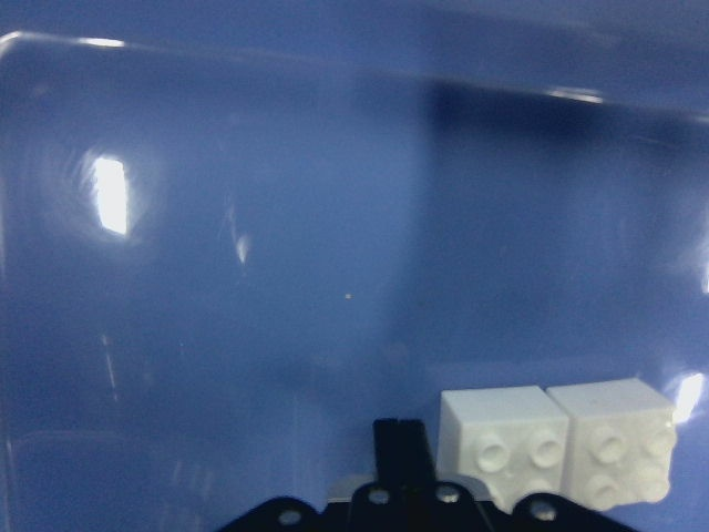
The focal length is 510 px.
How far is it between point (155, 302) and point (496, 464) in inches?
4.17

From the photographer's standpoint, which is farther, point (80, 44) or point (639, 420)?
point (639, 420)

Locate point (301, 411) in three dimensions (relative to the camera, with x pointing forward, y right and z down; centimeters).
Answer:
(15.7, -1.7, 4.4)

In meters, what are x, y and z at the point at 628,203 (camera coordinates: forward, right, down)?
(0.155, 0.082, -0.020)

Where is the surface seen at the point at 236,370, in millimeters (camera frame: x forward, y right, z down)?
(150, -35, 30)

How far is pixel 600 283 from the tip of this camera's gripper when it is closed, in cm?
8.3

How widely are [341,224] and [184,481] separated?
92 mm

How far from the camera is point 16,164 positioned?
0.419ft

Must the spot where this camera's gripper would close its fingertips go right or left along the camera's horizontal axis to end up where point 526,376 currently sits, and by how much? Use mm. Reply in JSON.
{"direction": "right", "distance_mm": 42}

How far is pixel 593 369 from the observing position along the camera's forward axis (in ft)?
0.552

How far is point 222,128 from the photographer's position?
0.133 m

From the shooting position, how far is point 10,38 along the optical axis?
4.72 inches

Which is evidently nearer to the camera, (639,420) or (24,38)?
(24,38)

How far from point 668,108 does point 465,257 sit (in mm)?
72

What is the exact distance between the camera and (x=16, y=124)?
0.412 feet

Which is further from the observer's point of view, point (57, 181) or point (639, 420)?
point (639, 420)

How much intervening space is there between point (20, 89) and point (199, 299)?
67 millimetres

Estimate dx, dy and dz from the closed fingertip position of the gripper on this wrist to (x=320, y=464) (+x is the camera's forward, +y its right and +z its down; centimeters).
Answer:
(0.2, -2.4, 0.5)

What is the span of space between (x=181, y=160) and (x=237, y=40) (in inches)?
1.30

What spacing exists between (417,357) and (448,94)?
0.077 meters

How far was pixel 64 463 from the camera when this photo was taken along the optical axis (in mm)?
149

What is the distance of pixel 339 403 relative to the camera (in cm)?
15.8

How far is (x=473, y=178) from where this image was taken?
0.146 m

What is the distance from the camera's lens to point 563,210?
15.3 centimetres
